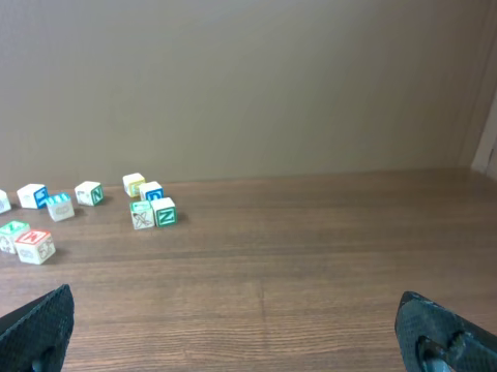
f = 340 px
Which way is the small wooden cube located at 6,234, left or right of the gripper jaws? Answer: Left.
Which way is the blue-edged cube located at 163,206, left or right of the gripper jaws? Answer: Left.
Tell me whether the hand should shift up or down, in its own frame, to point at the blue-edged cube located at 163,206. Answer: Down.
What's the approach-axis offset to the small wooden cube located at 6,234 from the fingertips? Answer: Approx. 11.4 in.
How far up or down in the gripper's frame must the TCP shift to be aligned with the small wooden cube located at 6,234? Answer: 6.4 in down.
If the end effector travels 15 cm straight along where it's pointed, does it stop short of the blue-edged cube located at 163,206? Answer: Yes.
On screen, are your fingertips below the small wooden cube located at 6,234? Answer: Yes.
